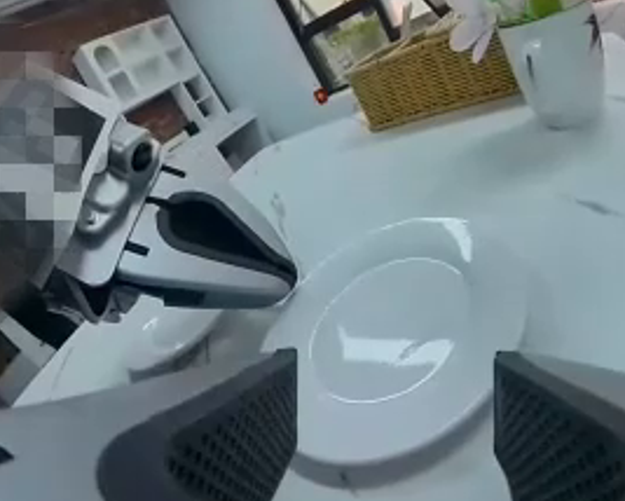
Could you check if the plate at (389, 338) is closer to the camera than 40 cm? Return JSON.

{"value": true}

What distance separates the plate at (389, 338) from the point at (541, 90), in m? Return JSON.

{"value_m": 0.207}

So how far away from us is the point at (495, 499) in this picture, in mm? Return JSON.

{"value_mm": 101}

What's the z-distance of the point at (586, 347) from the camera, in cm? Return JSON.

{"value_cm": 11.6}

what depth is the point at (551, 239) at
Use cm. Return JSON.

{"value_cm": 16.4}

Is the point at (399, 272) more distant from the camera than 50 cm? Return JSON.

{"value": false}

